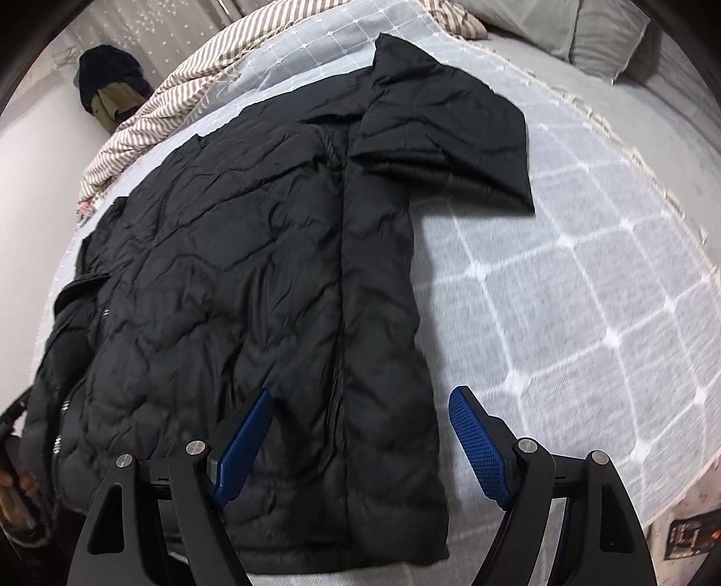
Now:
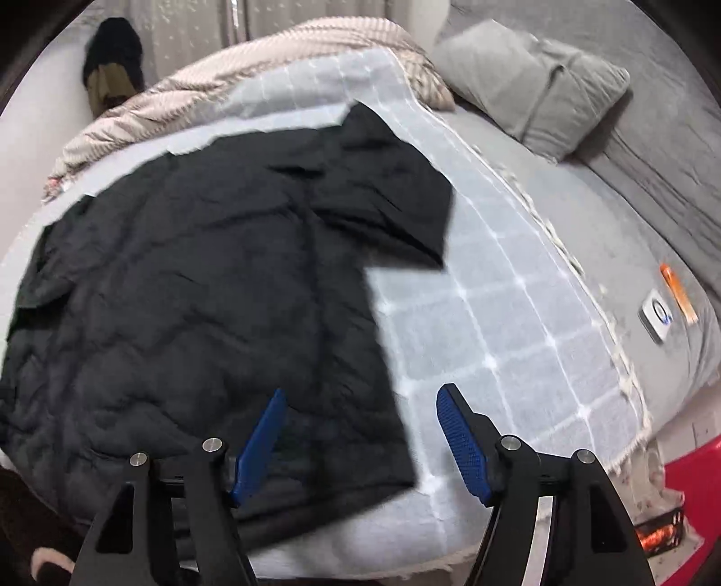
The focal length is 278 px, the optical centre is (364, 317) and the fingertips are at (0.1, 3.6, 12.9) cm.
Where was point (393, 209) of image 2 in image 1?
[456, 143]
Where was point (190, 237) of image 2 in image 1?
[213, 211]
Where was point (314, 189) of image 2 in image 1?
[353, 134]
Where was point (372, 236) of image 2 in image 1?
[434, 179]
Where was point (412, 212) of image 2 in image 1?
[482, 143]
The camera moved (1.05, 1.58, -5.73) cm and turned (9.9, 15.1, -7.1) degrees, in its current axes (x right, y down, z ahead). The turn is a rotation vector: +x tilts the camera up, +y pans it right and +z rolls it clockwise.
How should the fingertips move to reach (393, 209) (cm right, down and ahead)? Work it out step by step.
Match in image 1: (456, 143)
Lens distortion: too large to triangulate
Depth by eye ~ 25.9 cm
Right of the camera ~ 2.9 cm
Down from the camera ~ -10.6 cm
From the fingertips = (right, down, depth) - fingertips = (2.9, -10.6, 25.9) - (0.1, 3.6, 12.9) = (2.8, -14.2, 13.0) cm
Between the fingers? no
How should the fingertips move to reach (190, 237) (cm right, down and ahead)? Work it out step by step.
Match in image 1: (213, 211)
Lens distortion: too large to triangulate
Depth by eye ~ 23.2 cm
Right of the camera ~ -17.4 cm
Down from the camera ~ -8.0 cm
From the fingertips = (right, down, depth) - fingertips = (-17.4, -8.0, 23.2) - (0.1, 3.6, 12.9) = (-17.5, -11.6, 10.3) cm
Between the fingers? no
